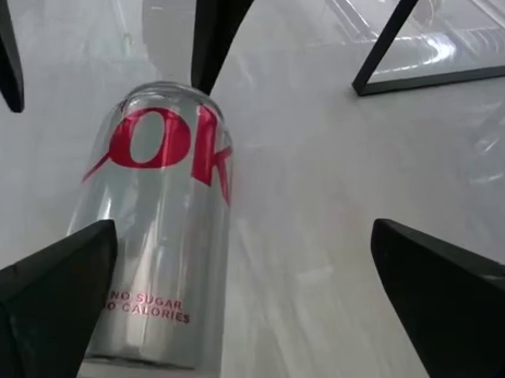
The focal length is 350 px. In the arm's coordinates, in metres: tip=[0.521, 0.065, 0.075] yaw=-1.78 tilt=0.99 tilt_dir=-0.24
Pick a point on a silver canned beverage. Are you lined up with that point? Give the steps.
Silver canned beverage: at (158, 178)
Going straight down, the gripper lands at: (225, 309)
Offset right in the picture ~ -0.029 m
Offset up in the picture ~ 0.021 m
Picture right, in the arm's axes = (cos(yaw), sin(yaw)) = (cos(-1.78), sin(-1.78)) = (-0.208, -0.978)
Picture up, in the arm's axes = (-sin(yaw), cos(yaw)) = (0.978, -0.208)
Move = offset right * picture right + offset up * picture up = -0.029 * (-0.208, -0.978) + 0.021 * (0.978, -0.208) = (0.027, 0.024) m
New position = tip + move = (0.521, 0.065) + (0.027, 0.024) = (0.548, 0.089) m
Length of the move = sqrt(0.027**2 + 0.024**2) = 0.036 m
Lined up (within 0.02 m)? 0.036 >= 0.02, so no
